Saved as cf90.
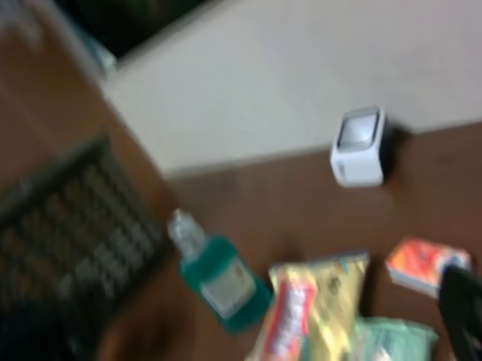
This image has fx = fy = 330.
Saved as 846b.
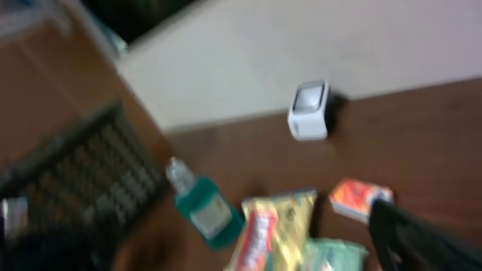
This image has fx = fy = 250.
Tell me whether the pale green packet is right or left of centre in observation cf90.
right
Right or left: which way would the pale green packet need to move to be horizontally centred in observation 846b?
left
